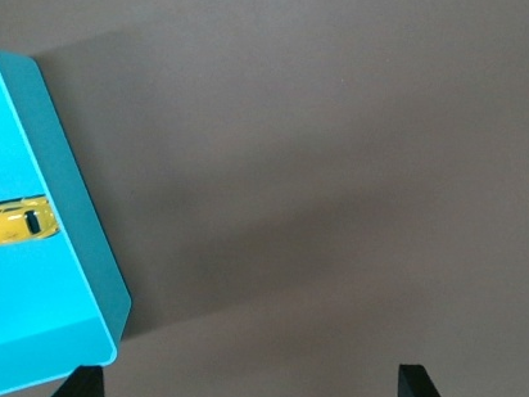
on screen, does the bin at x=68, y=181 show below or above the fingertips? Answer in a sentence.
The bin at x=68, y=181 appears above the fingertips in the frame.
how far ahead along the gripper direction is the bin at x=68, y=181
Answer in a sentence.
The axial distance from the jaws to the bin at x=68, y=181 is 33.4cm.
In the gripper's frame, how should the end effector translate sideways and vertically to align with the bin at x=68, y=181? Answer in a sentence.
The alignment correction needed for the bin at x=68, y=181 in the gripper frame is 20.5cm left and 3.7cm up.
